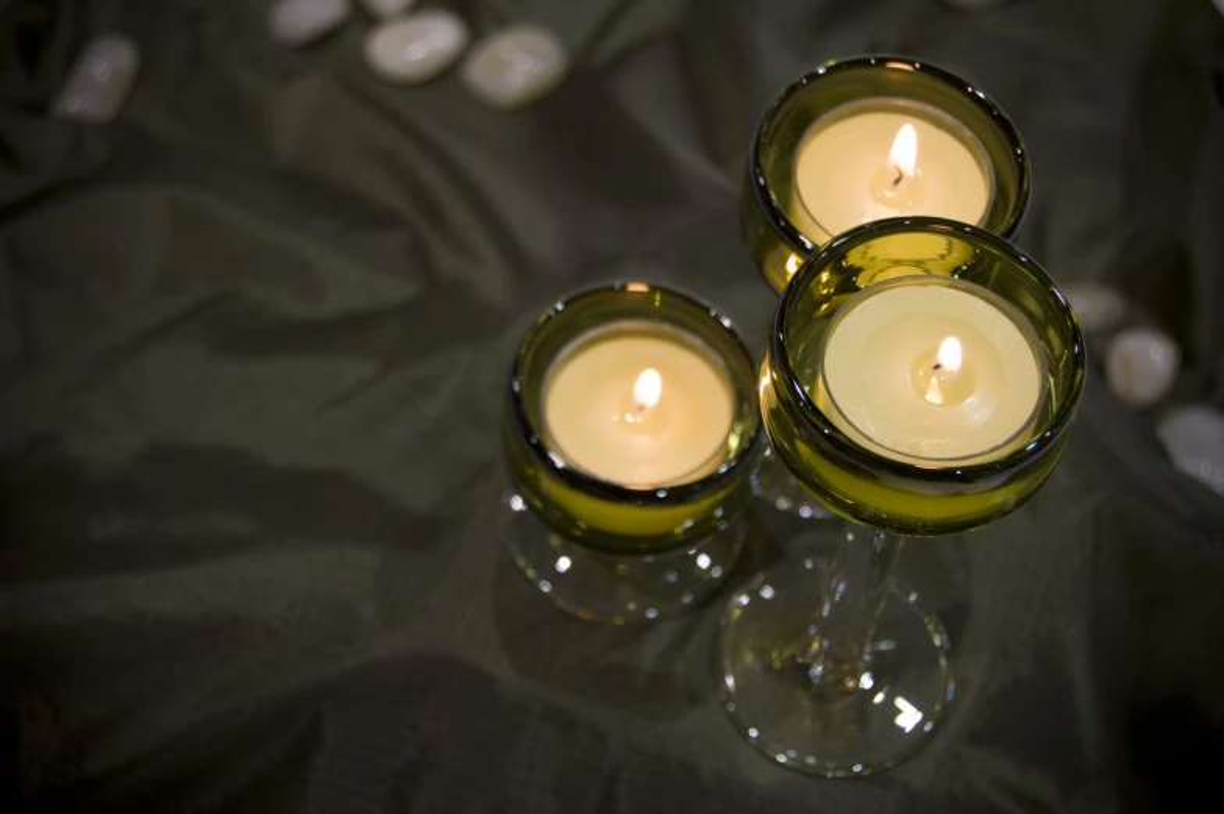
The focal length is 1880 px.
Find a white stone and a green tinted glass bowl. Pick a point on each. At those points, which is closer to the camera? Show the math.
White stone: at (416, 46), depth ~ 49.9 cm
Green tinted glass bowl: at (892, 477), depth ~ 31.2 cm
Comparison: 31.2 < 49.9
Closer to the camera: green tinted glass bowl
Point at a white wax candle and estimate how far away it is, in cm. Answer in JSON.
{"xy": [932, 372], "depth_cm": 33.6}
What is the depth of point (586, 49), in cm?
50.9
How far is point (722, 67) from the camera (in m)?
0.51
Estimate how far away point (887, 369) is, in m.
0.34
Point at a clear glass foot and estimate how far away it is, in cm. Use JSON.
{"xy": [620, 574], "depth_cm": 43.1}
